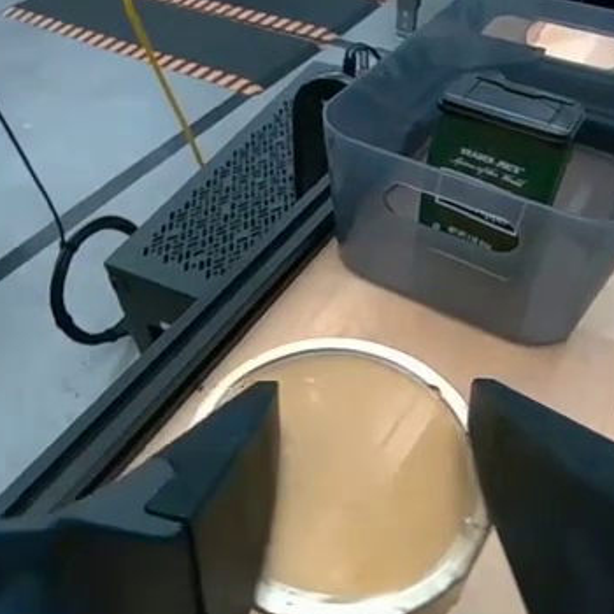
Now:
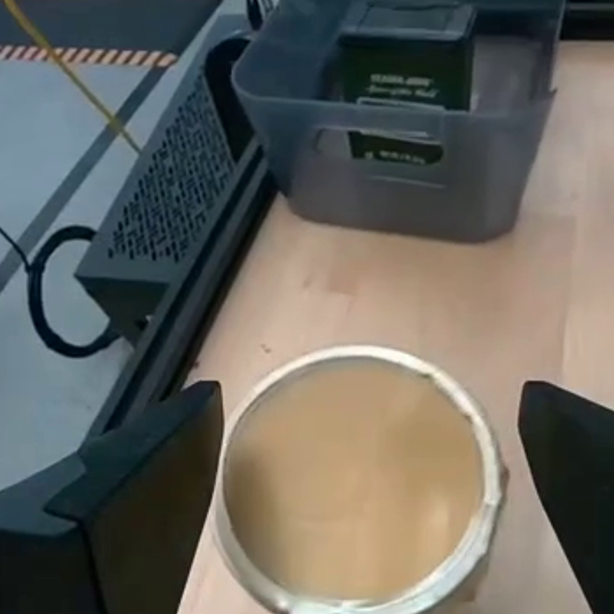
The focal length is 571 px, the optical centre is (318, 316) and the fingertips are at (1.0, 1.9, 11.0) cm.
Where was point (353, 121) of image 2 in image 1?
[432, 186]
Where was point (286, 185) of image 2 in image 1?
[345, 231]
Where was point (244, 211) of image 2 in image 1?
[295, 239]
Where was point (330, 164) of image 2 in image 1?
[395, 222]
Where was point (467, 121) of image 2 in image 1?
[551, 218]
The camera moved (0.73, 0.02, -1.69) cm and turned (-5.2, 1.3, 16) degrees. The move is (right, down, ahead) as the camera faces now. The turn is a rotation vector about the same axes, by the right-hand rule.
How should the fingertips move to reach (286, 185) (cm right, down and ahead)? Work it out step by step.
In image 1: (345, 231)
Lens distortion: small
With the camera's turn undone = (345, 231) rotated by (5.2, -1.3, -16) degrees = (300, 175)
Disparity in x = 300 - 286 = 14 px
Pixels from centre = 300 - 318 = -18 px
Depth = (focal length * move right - pixels from centre * move ahead) / disparity = (571 * 0.73 - (-18) * (-1.69)) / 14 = (416.83 - 30.42) / 14 = 386.41 / 14 = 27.6 cm
Right of the camera = (x - centre x) * depth / focal length = (286 - 318) * 27.6 / 571 = -1.5 cm
Down from the camera = (y - centre y) * depth / focal length = (185 - 316) * 27.6 / 571 = -6.3 cm
From the fingertips = (right, down, depth) - fingertips = (-1.5, -6.3, 27.6) - (1.0, 1.9, 11.0) = (-2.5, -8.2, 16.6) cm
Between the fingers? no
